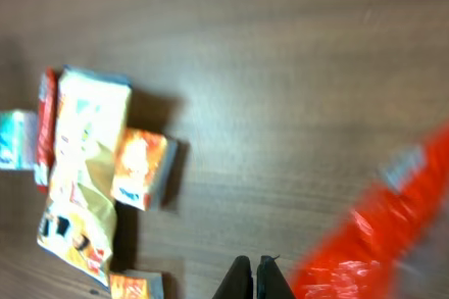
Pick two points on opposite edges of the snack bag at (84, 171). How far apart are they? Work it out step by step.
Actual size ≈ 20.5 cm
Edges: (72, 265), (97, 74)
Apparent size = √((97 − 72)² + (265 − 74)²) = 193 px
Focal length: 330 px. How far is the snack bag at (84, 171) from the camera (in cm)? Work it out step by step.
Distance = focal length × actual size ÷ apparent size = 330 × 20.5 ÷ 193 = 35.1 cm
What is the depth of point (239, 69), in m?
0.31
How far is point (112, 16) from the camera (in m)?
0.39
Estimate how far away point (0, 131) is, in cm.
42.0
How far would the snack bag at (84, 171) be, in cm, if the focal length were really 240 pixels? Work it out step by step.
Distance = focal length × actual size ÷ apparent size = 240 × 20.5 ÷ 193 = 25.5 cm
